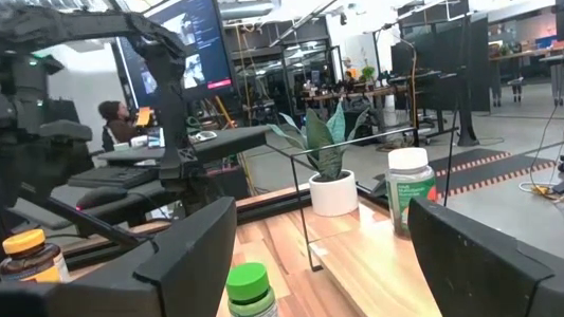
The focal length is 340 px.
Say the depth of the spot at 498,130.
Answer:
3.95 metres
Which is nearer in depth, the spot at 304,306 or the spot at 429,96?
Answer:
The spot at 304,306
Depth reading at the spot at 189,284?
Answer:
0.07 metres
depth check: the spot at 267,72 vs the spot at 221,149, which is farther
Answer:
The spot at 267,72
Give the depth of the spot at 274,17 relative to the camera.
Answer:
4.92 metres
